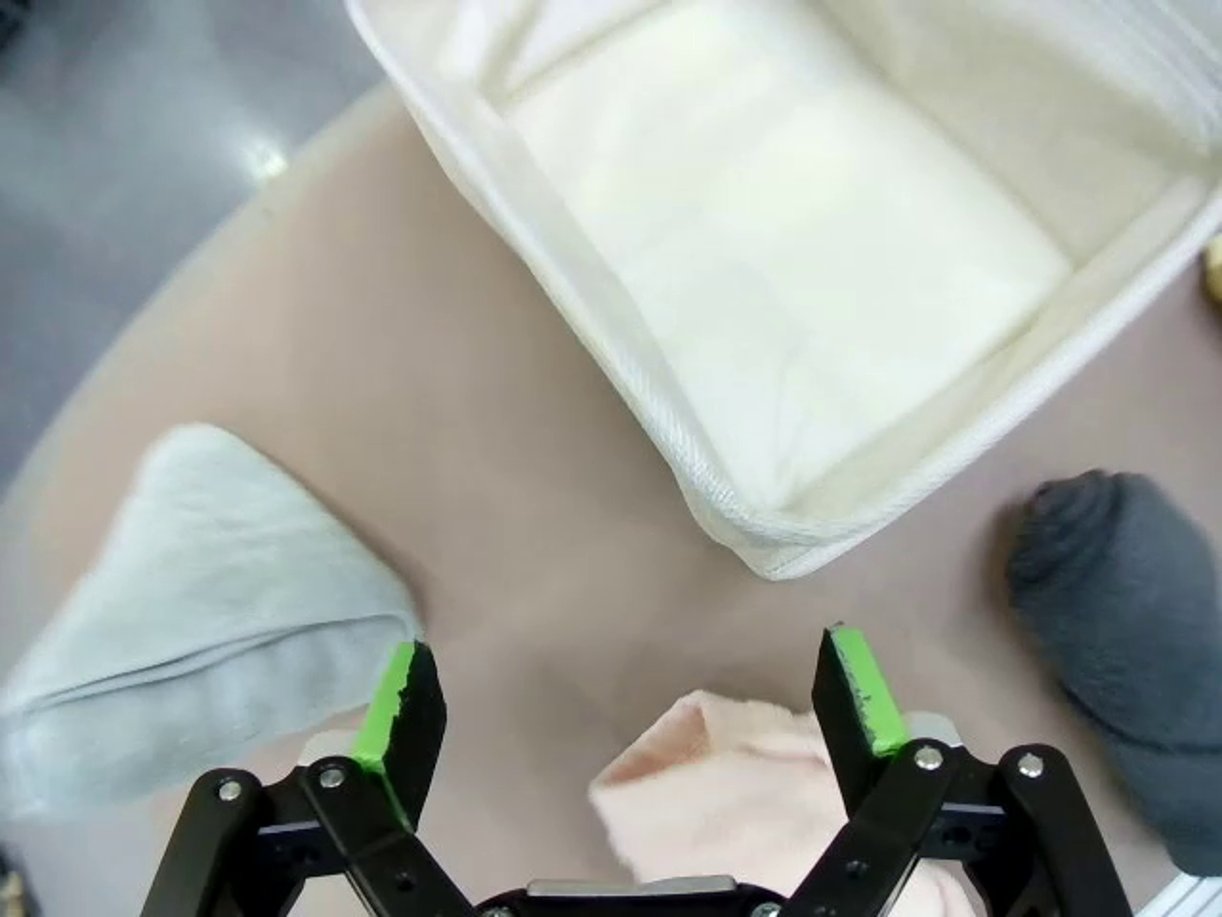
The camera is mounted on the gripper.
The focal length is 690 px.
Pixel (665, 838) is 68 millimetres above the table.
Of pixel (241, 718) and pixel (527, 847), pixel (241, 718) is higher.
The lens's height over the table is 291 millimetres.
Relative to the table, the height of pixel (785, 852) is 75 millimetres.
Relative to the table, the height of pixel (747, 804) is 75 millimetres.
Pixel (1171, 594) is 74 millimetres above the table.
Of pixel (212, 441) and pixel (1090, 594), pixel (212, 441) is lower.
